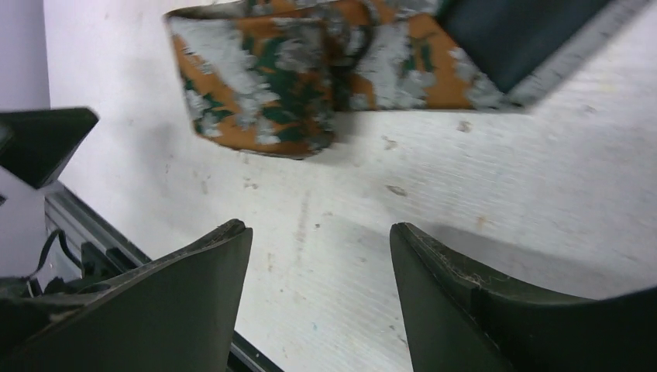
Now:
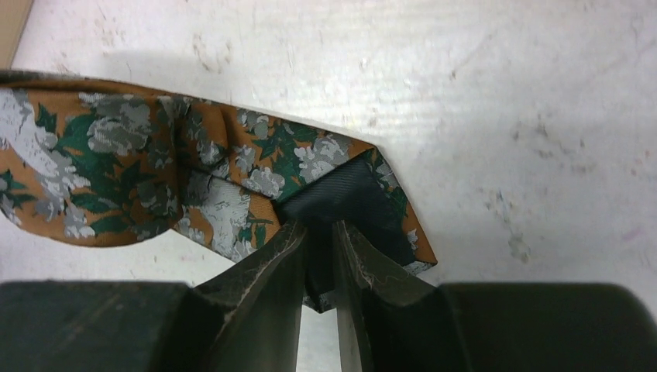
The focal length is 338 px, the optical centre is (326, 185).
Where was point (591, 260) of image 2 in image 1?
out of view
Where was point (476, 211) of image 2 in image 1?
out of view
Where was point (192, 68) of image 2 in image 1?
out of view
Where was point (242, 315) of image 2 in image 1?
on the gripper
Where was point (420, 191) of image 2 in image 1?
out of view
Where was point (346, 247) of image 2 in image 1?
on the gripper
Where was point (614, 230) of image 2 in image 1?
out of view
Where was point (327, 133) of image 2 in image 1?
out of view
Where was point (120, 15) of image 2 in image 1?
out of view
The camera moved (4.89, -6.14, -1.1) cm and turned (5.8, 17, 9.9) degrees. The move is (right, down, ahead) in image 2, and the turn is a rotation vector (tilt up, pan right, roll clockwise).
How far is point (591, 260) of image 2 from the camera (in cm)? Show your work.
Match in image 1: out of view, so can't triangulate
Depth by eye ≈ 12.1 cm
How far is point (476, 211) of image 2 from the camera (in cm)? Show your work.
Match in image 1: out of view, so can't triangulate
Depth by eye ≈ 13.2 cm
